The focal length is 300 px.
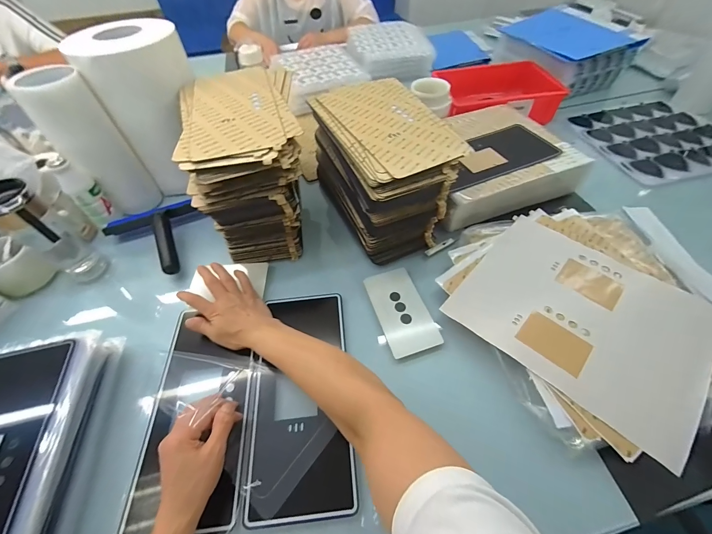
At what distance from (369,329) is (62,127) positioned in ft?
2.046

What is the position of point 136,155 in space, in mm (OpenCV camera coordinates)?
(-443, -225, 608)

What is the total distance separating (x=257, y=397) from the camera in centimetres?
41.1

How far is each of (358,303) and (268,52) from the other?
3.479 ft

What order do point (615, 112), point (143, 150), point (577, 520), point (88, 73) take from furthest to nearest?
point (615, 112) > point (143, 150) > point (88, 73) > point (577, 520)

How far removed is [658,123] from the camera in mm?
776

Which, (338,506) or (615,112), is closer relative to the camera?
(338,506)

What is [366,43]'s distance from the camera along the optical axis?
38.89 inches

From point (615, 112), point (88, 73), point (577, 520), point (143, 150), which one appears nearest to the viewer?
point (577, 520)

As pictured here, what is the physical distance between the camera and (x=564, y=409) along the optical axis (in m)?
0.363

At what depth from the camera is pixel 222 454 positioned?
33.3 centimetres

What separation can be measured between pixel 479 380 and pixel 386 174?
30.5 cm

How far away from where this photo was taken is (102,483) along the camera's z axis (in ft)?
1.248

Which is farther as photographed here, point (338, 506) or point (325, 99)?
point (325, 99)

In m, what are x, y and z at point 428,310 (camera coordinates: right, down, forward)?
(0.113, 0.069, 0.471)

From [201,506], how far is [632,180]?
0.929 m

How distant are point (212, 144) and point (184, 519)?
0.436m

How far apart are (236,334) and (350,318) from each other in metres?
0.169

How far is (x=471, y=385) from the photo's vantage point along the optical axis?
0.405 m

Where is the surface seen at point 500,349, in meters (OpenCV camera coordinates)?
(0.200, 0.115, 0.416)

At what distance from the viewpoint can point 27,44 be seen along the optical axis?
1.100 metres

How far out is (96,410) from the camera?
0.398m

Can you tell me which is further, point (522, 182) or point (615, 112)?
point (615, 112)
